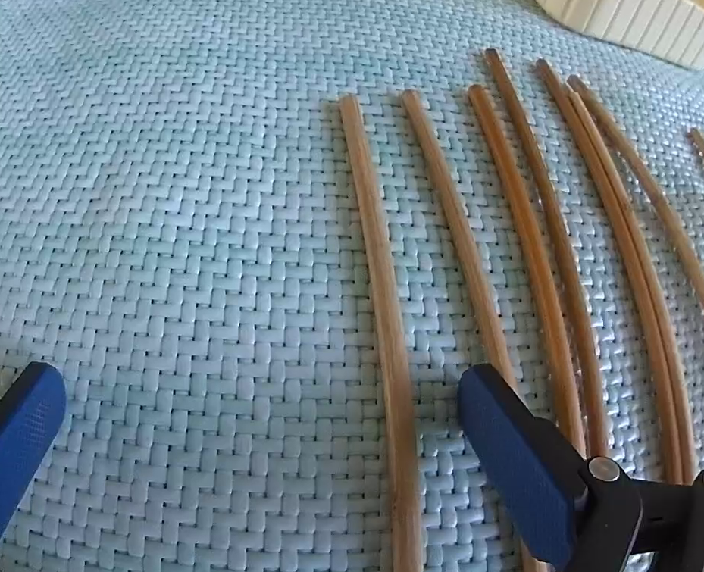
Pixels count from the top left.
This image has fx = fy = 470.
> how far away is pixel x=80, y=427 from the camera in this shot
In meters, please. Tell me briefly.
Looks like 0.098 meters.
> What depth would a depth sensor at the camera report for pixel x=341, y=123 (meters)? Tell me briefly.
It's roughly 0.155 meters from the lens.
> How much extra distance from the camera does pixel x=435, y=289 have compared with pixel x=368, y=539 (meters)? Tell me briefly.
Around 0.032 meters deeper.
> Farther one, pixel x=472, y=138 or pixel x=419, y=392? Tell me briefly.
Pixel x=472, y=138 is further away.
> What is the distance between pixel x=80, y=427 and pixel x=132, y=395, measured point to point (meters)? Tell me briefly.
Looks like 0.016 meters.
